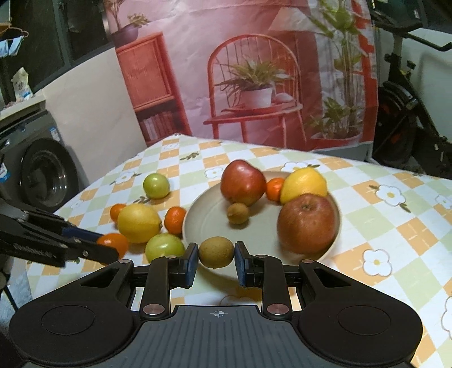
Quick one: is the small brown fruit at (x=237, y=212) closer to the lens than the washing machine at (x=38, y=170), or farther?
closer
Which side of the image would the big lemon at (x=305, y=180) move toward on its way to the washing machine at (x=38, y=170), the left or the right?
left
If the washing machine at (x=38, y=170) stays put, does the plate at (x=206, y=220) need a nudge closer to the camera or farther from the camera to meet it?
farther
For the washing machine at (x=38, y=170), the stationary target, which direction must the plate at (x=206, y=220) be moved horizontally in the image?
left
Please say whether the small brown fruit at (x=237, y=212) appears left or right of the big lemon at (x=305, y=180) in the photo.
left
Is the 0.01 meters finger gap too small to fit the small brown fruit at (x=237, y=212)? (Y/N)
Y
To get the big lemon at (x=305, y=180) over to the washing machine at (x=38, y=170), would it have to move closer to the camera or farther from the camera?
farther
